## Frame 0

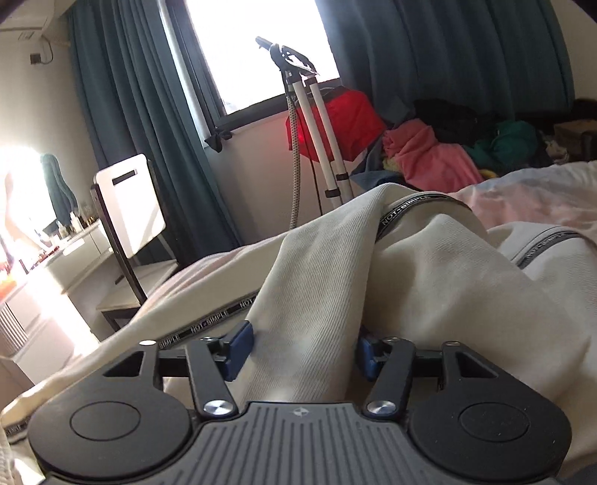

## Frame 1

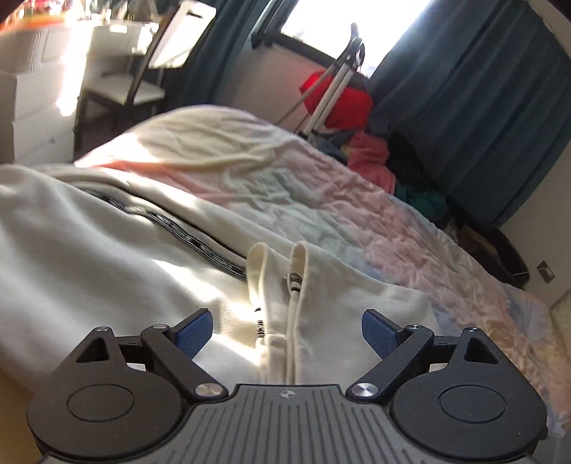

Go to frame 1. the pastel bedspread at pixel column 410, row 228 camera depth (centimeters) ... 67.4
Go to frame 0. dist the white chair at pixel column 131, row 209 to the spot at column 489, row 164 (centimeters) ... 138.3
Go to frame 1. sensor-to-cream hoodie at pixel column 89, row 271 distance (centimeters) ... 15.5
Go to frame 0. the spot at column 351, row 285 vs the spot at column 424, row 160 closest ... spot at column 351, row 285
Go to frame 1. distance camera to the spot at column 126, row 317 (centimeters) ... 16.1
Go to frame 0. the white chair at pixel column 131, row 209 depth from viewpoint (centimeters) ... 94.5
